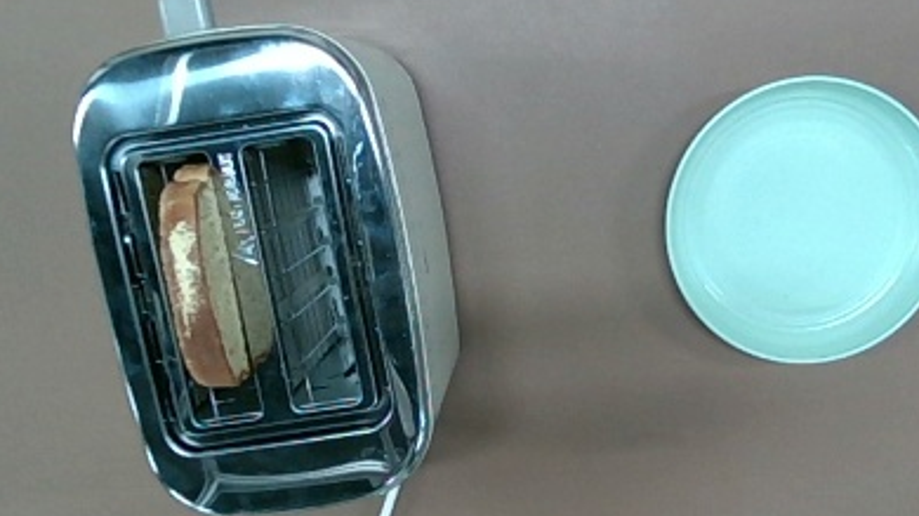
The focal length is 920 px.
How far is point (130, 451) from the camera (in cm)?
66.0
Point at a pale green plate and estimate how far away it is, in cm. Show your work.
Position in the image: (811, 210)
Endpoints: (810, 76), (810, 361)
Size in pixels = 361 - 76 = 285 px
Real size ≈ 19.8 cm
Depth = focal length × real size / size in pixels = 920 × 19.8 / 285 = 63.9 cm
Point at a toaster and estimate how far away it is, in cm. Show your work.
Position in the image: (305, 118)
Endpoints: (230, 30), (320, 505)
Size in pixels = √((320 - 230)² + (505 - 30)²) = 483 px
Real size ≈ 24.5 cm
Depth = focal length × real size / size in pixels = 920 × 24.5 / 483 = 46.7 cm
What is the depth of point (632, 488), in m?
0.68
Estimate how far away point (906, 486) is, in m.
0.68
